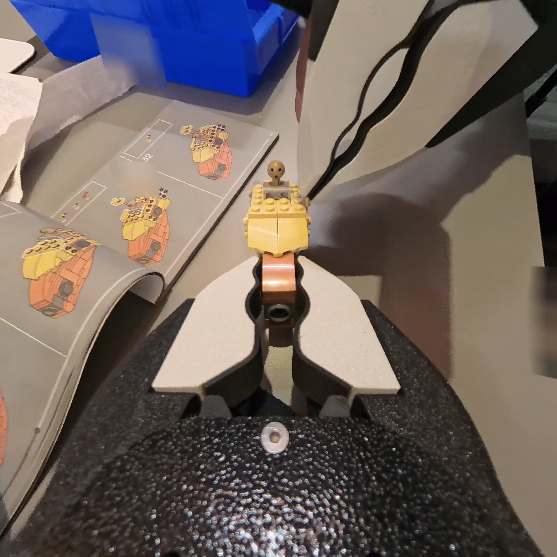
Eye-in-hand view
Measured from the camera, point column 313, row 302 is 0.09 m away.
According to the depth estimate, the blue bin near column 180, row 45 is 0.23 m from the camera.
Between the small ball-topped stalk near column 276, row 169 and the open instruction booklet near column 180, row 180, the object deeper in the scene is the open instruction booklet.
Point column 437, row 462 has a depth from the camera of 0.05 m.
